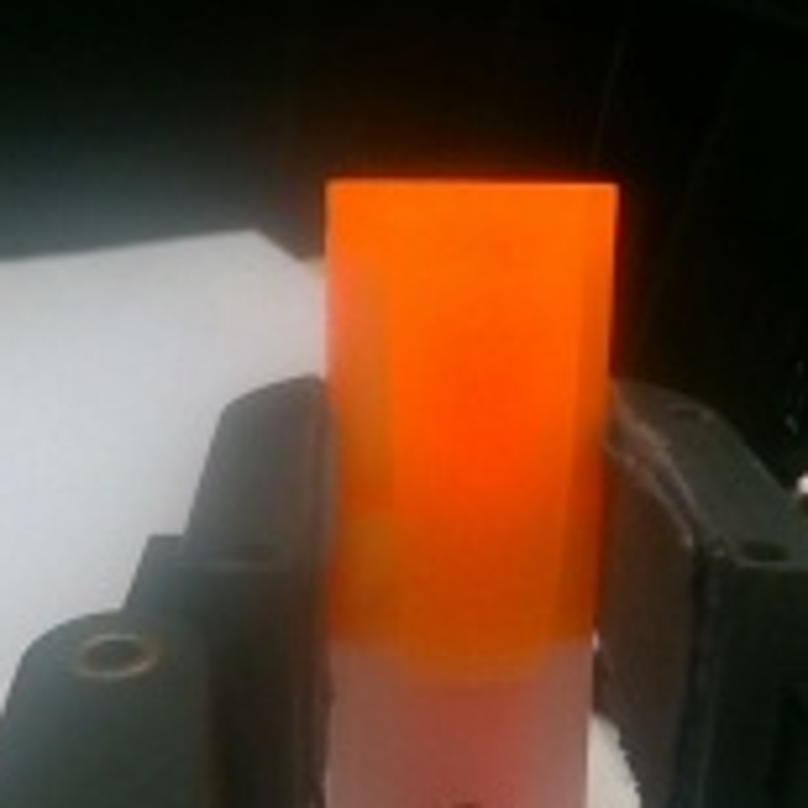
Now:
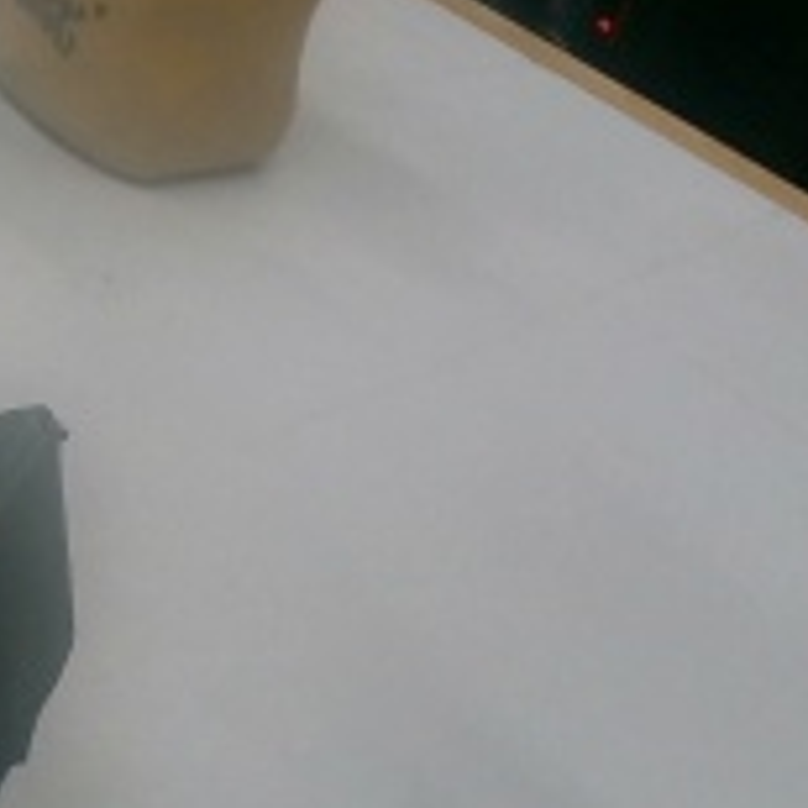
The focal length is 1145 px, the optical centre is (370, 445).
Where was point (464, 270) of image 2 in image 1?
out of view
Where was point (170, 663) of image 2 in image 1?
out of view
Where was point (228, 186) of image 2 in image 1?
out of view
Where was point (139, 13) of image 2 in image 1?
out of view
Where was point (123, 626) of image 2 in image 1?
out of view
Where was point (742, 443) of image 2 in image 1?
out of view
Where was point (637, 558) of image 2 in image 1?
out of view
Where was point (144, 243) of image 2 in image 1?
out of view
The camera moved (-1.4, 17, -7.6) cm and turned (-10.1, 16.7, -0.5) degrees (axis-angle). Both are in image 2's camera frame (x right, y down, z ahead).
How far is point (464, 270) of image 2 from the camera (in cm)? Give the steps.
In image 1: out of view, so can't triangulate
Depth by eye ≈ 30.2 cm
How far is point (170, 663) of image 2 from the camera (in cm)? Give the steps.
In image 1: out of view, so can't triangulate
Depth by eye ≈ 17.1 cm
